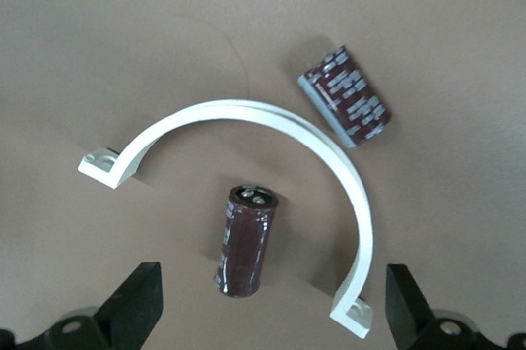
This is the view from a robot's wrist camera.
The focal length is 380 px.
- Which vertical direction, in this photo, should the gripper move to put distance between itself and the white curved bracket?
- Down
- Someone wants to drag the white curved bracket to the dark cylindrical capacitor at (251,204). Do they drag it right or left in the picture?
- Right
- After a forward step of 11 cm, would the gripper's fingertips sit beyond the dark cylindrical capacitor?
- Yes
